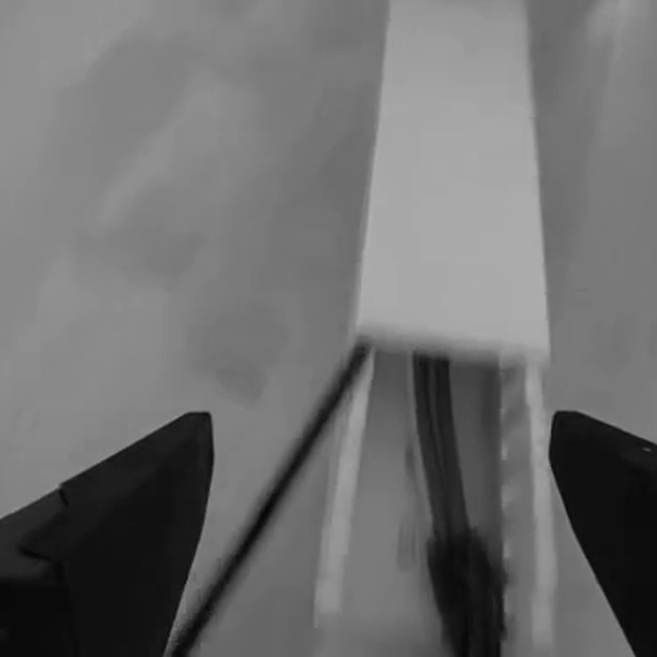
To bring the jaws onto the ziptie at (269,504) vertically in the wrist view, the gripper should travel 5.0 centimetres down.
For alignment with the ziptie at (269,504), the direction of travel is left.
